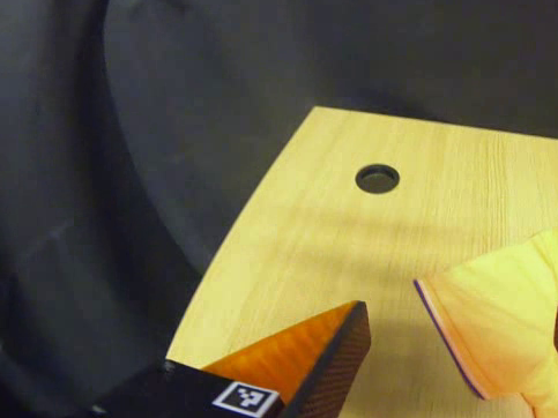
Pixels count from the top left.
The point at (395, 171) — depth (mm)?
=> 487 millimetres
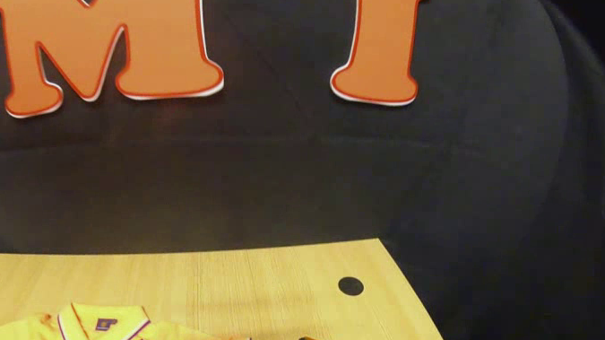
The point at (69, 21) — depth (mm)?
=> 266 millimetres
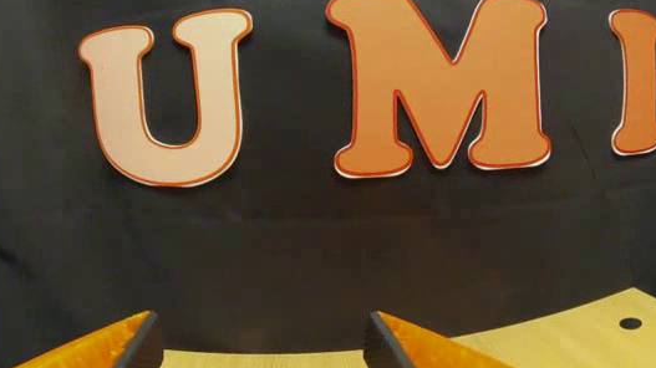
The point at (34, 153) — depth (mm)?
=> 588 millimetres
